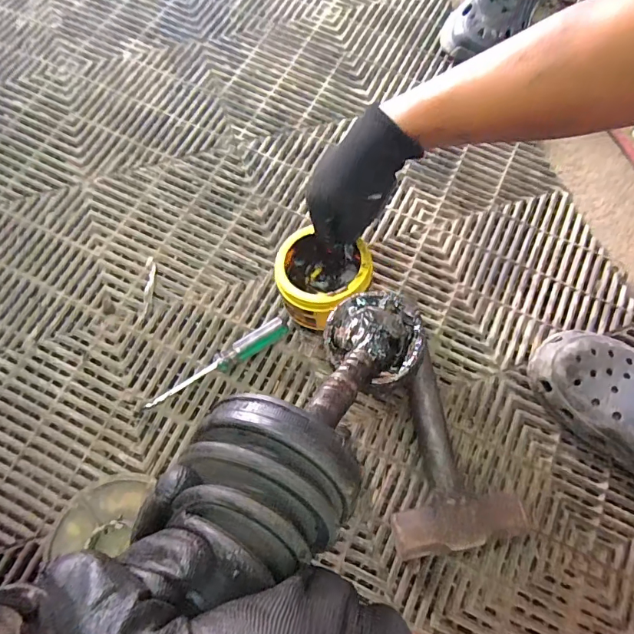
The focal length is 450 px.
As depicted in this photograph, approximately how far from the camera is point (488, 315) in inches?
20.76

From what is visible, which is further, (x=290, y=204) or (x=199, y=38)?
(x=199, y=38)

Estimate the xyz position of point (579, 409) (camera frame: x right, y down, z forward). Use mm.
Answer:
(270, 95, 447)

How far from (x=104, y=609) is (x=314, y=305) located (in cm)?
33.5

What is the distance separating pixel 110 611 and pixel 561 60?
375 mm

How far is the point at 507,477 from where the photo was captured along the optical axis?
46.1 cm

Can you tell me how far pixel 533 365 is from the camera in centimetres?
46.9

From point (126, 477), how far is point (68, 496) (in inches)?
2.41

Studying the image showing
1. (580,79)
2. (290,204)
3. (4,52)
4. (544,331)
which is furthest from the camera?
(4,52)

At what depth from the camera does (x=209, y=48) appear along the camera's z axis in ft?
2.15

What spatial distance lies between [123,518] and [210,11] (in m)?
0.69

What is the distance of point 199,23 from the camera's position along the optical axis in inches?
26.29

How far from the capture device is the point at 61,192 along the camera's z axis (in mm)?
572

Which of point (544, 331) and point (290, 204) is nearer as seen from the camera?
point (544, 331)

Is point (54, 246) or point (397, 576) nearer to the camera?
point (397, 576)

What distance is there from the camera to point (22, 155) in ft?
1.93

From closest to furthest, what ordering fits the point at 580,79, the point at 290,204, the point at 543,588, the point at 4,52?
the point at 580,79
the point at 543,588
the point at 290,204
the point at 4,52

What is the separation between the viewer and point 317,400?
0.934 feet

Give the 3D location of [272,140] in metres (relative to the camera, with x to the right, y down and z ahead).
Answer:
(-0.059, -0.238, 0.610)

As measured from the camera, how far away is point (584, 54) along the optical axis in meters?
0.28

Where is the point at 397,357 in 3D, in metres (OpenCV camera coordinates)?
(0.065, 0.033, 0.355)

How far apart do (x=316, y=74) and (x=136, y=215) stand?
1.066 feet

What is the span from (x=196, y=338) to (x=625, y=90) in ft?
1.45
